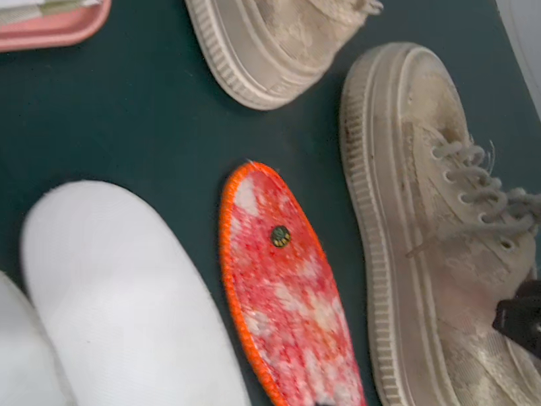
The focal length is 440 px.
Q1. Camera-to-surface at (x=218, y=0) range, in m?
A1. 0.251 m

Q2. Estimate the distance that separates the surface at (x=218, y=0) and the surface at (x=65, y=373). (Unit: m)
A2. 0.200 m

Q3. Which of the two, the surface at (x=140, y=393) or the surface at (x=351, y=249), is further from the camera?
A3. the surface at (x=351, y=249)

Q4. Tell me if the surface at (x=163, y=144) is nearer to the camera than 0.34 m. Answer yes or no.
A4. yes

